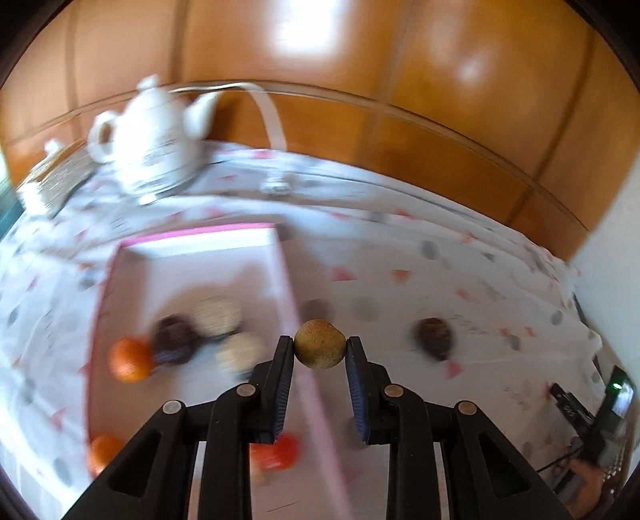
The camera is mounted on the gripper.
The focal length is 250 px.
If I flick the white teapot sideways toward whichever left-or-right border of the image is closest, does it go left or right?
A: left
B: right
A: left
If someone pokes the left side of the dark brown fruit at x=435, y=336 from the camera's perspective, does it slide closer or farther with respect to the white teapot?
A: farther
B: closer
A: farther
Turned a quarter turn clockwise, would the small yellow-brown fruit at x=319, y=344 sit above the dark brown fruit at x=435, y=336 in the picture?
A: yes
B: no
A: yes
